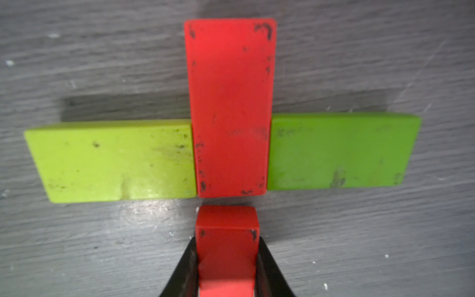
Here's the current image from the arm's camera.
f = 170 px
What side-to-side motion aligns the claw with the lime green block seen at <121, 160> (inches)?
Should be 1.7 inches left.
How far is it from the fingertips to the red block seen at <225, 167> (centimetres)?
It's 5.3 centimetres.
